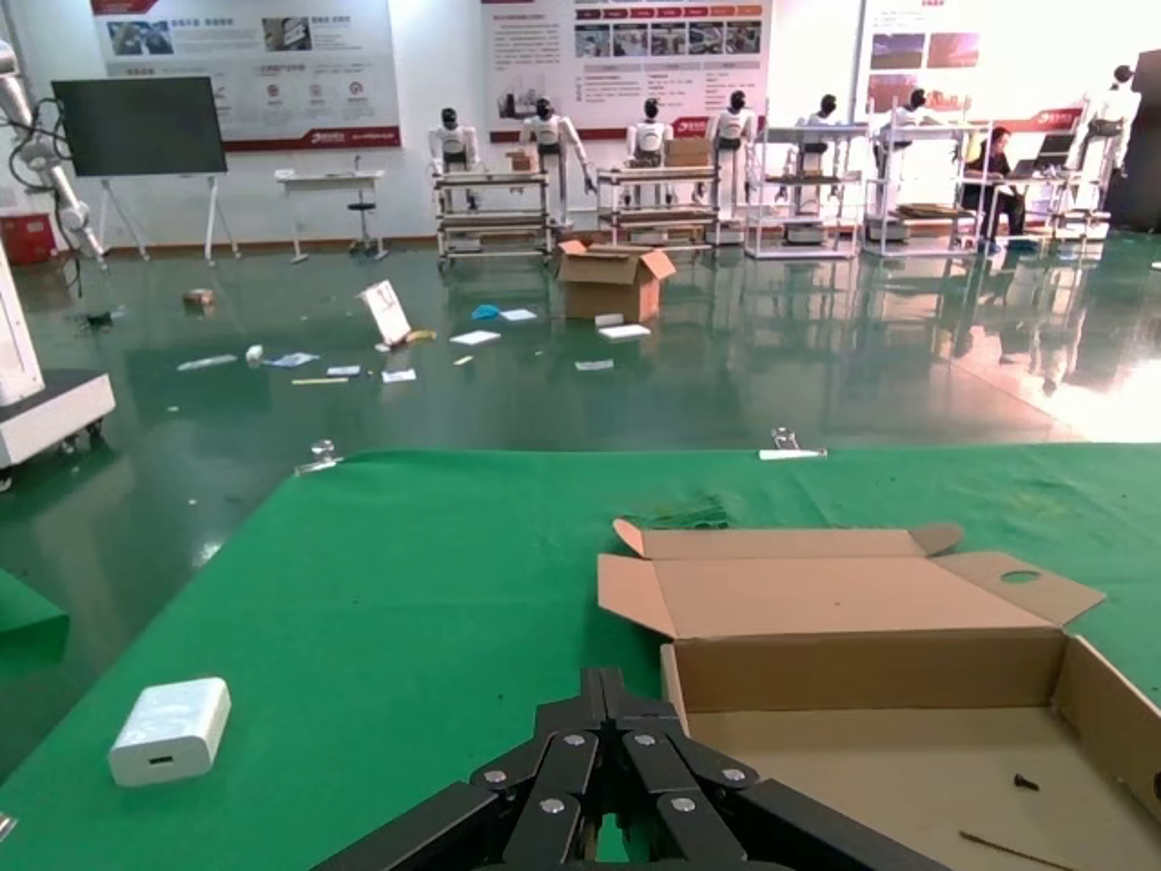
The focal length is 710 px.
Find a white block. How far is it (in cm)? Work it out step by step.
Pixel: (169, 728)
Opposite edges: (161, 684), (177, 779)
Size in pixels = √((177 - 161)² + (779 - 684)²) = 96 px
True size ≈ 6.2 cm
Depth = focal length · true size / size in pixels = 710 · 6.2 / 96 = 45.9 cm
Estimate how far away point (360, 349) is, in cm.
364.8
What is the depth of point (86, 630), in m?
1.621
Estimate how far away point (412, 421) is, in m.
2.791
